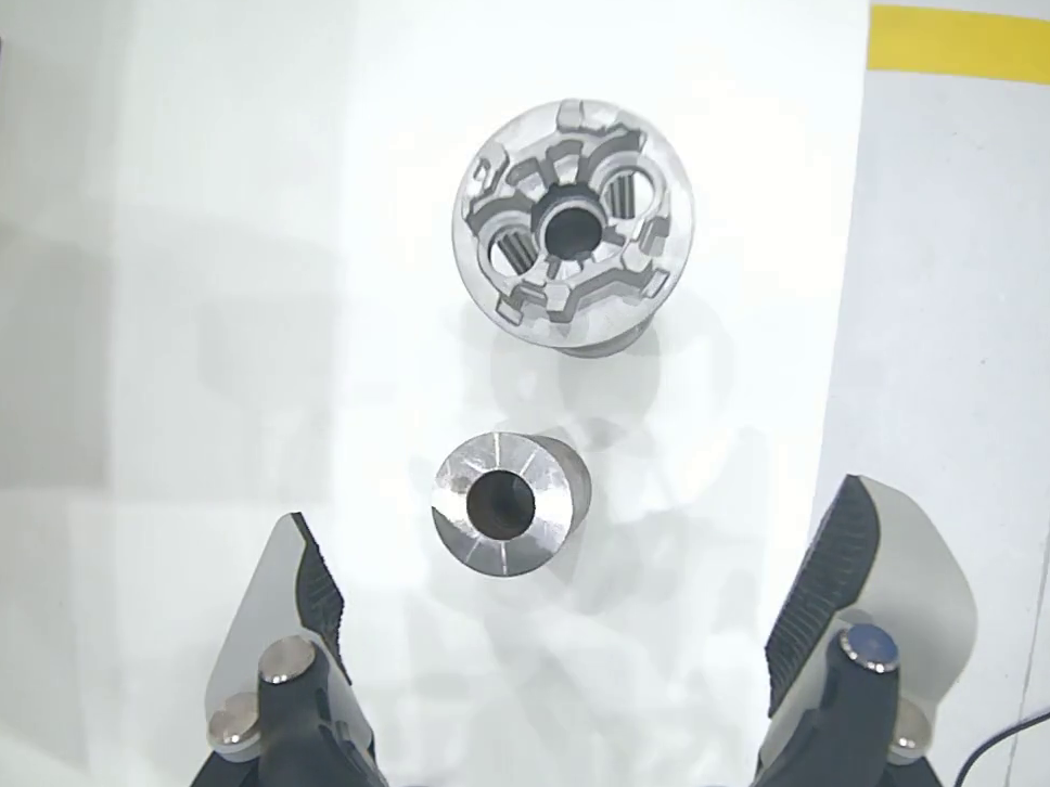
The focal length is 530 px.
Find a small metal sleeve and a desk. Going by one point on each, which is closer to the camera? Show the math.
Small metal sleeve: pixel (507, 518), depth ≈ 14.5 cm
Desk: pixel (239, 214), depth ≈ 19.6 cm
Compare the depths: 14.5 < 19.6
Answer: small metal sleeve
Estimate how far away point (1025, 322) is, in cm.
68.8
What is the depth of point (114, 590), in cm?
21.9
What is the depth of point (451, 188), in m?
0.184
